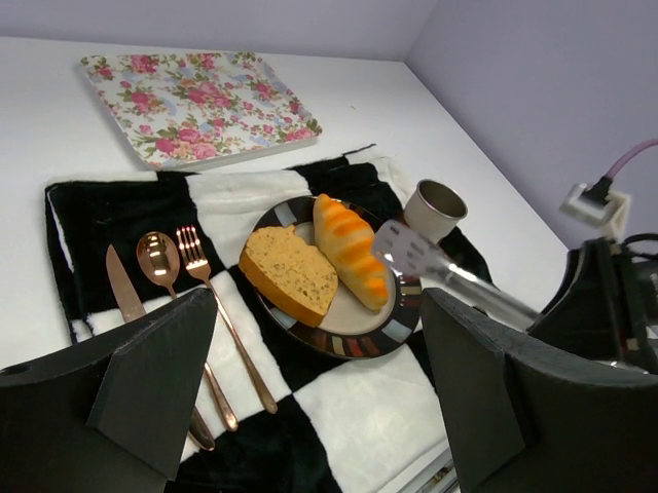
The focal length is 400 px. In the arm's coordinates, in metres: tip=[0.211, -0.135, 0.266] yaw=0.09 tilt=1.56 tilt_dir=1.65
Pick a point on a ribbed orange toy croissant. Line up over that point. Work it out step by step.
Ribbed orange toy croissant: at (343, 236)
Spot straight below the gripper: (207, 445)
Gap right in the picture ~ 0.107 m
Gap up in the picture ~ 0.221 m
Picture right, in the arm's axes = (cos(yaw), sin(yaw)) = (cos(0.09), sin(0.09)) = (0.996, 0.090)
Picture up, in the arm's axes = (-sin(yaw), cos(yaw)) = (-0.090, 0.996)
Move = gap right * picture right + gap up * picture up = 0.107 * (0.996, 0.090) + 0.221 * (-0.090, 0.996) = (0.087, 0.230) m
Target = tip + move = (0.211, -0.135) + (0.087, 0.230) = (0.298, 0.095) m
Length of the move = sqrt(0.087**2 + 0.230**2) = 0.246 m
Lined up before moving (within 0.02 m)? 0.246 >= 0.02, so no
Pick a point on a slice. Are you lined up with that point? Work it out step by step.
Slice: at (286, 269)
Spot straight below the gripper: (207, 445)
Gap right in the picture ~ 0.045 m
Gap up in the picture ~ 0.167 m
Picture right, in the arm's axes = (cos(yaw), sin(yaw)) = (cos(0.09), sin(0.09)) = (0.996, 0.090)
Picture up, in the arm's axes = (-sin(yaw), cos(yaw)) = (-0.090, 0.996)
Move = gap right * picture right + gap up * picture up = 0.045 * (0.996, 0.090) + 0.167 * (-0.090, 0.996) = (0.030, 0.170) m
Target = tip + move = (0.211, -0.135) + (0.030, 0.170) = (0.241, 0.035) m
Length of the move = sqrt(0.030**2 + 0.170**2) = 0.173 m
Lined up (within 0.02 m)? 0.173 >= 0.02, so no
